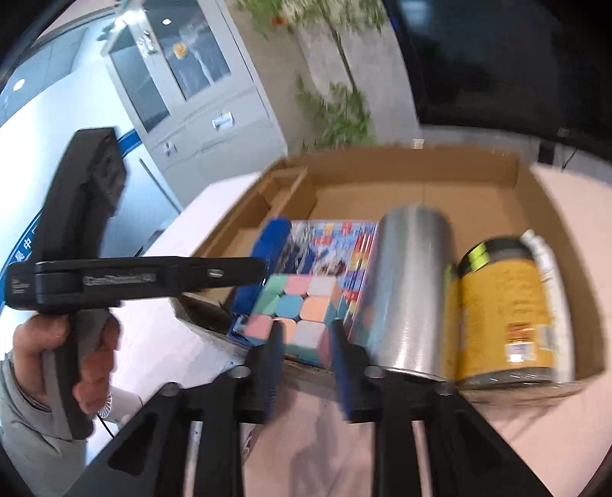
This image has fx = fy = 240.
Input: dist the silver cylinder at pixel <409, 291> to the yellow can at pixel <505, 317>? Tell me briefly.
Output: Estimated: 7.6 cm.
Input: Tell me the distance between the camera and the spot at pixel <383, 338>. Tell me briefly.
Output: Maybe 14.2 cm.
Input: How far is the spot at pixel <310, 247> to the spot at pixel <248, 122>? Tell me briefly.
Output: Roughly 67.6 cm.
Input: what is distance of the yellow can at pixel <505, 317> to the camera
Tell me briefly.
Output: Estimated at 11.3 cm.
Input: Tell me the distance between the camera and the silver cylinder at pixel <409, 291>. Tell me briefly.
Output: Around 15.4 cm.
Input: Give me the range from the camera to the spot at pixel <399, 79>. Tell me briefly.
Output: Close to 66.1 cm.
Input: Find the distance between the spot at pixel <310, 247> and the camera. Tell me briefly.
Output: Looks like 27.7 cm.
Input: Guess how far the spot at pixel <472, 333> is from the lens. Tell me briefly.
Output: Roughly 13.0 cm from the viewpoint.
